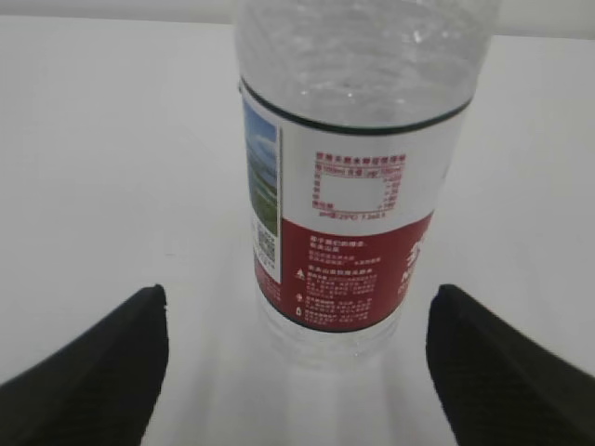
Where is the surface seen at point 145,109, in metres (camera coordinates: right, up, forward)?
(-0.108, 0.068, 0.320)

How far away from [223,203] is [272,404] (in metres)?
0.12

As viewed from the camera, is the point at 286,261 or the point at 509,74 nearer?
the point at 286,261

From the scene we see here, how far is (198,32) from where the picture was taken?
0.40 metres

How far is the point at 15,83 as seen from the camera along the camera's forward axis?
0.34m

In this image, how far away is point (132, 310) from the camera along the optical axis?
0.324 ft

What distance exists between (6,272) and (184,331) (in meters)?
0.10

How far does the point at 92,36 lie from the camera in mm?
394

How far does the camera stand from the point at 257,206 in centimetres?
14.3

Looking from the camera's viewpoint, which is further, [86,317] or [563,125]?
[563,125]

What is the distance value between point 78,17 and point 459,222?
40.2cm

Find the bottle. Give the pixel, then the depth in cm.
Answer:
(358, 167), 11.0 cm

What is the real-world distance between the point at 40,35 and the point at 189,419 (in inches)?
14.29

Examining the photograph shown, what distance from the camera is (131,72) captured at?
13.92 inches

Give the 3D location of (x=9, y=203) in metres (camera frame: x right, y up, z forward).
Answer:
(-0.160, 0.001, 0.253)

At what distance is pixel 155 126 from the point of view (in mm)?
306

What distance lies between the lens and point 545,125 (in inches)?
12.44

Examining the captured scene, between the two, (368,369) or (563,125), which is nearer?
(368,369)
